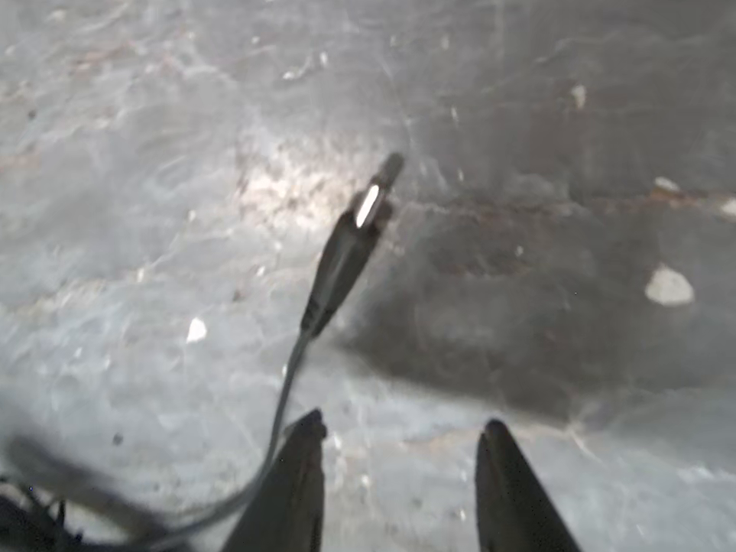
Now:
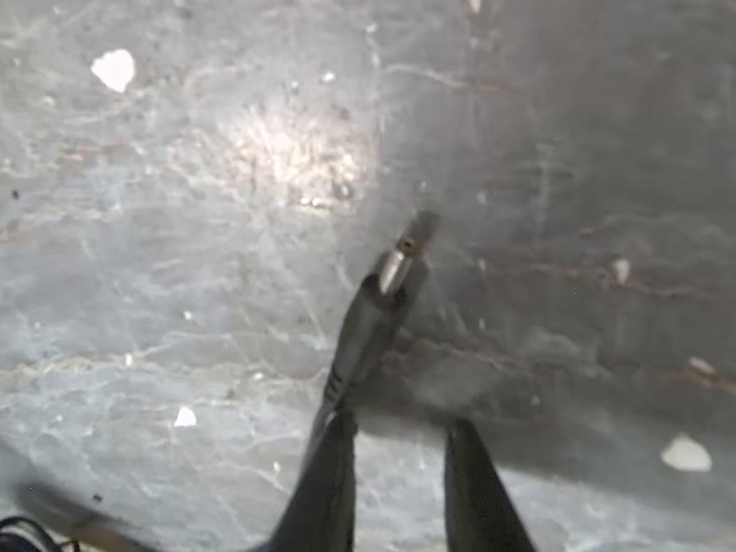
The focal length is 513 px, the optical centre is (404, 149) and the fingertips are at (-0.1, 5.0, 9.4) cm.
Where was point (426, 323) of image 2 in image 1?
[409, 184]
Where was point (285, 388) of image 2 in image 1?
[286, 279]
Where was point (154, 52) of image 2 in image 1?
out of view
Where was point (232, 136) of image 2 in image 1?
[221, 20]
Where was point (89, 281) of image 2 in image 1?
[101, 195]
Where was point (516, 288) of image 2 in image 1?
[487, 132]
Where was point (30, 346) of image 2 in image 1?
[49, 276]
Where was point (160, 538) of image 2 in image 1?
[180, 476]
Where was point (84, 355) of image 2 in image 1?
[99, 277]
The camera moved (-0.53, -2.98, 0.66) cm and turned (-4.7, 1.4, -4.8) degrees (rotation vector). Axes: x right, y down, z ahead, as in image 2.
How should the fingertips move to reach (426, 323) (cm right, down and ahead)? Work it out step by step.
Same point in image 1: (409, 184)
Lens distortion: small
Corrected for the turn = (409, 184) rotated by (4.7, -1.4, 4.8) degrees = (395, 142)
Disparity in y = 142 - 323 = -181 px
Pixels from centre = 142 - 149 = -7 px
Depth = (focal length · move down - pixels from centre · move ahead) / disparity = (513 · (-2.98) - (-7) · 0.66) / (-181) = (-1528.74 - (-4.62)) / (-181) = -1524.12 / (-181) = 8.4 cm
Right of the camera ≈ 0.4 cm
Down from the camera ≈ 2.7 cm
Offset = (right, down, depth) - fingertips = (0.4, 2.7, 8.4) - (-0.1, 5.0, 9.4) = (0.5, -2.3, -1.0) cm
Would the fingertips close on that exact spot? no
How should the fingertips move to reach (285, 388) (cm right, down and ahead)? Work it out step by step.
Same point in image 1: (286, 279)
Lens distortion: small
Corrected for the turn = (286, 279) rotated by (4.7, -1.4, 4.8) degrees = (266, 225)
Disparity in y = 225 - 388 = -163 px
Pixels from centre = 225 - 149 = 76 px
Depth = (focal length · move down - pixels from centre · move ahead) / disparity = (513 · (-2.98) - 76 · 0.66) / (-163) = (-1528.74 - 50.16) / (-163) = -1578.9 / (-163) = 9.7 cm
Right of the camera ≈ -2.2 cm
Down from the camera ≈ 4.2 cm
Offset = (right, down, depth) - fingertips = (-2.2, 4.2, 9.7) - (-0.1, 5.0, 9.4) = (-2.1, -0.8, 0.3) cm
Would the fingertips close on that exact spot? maybe
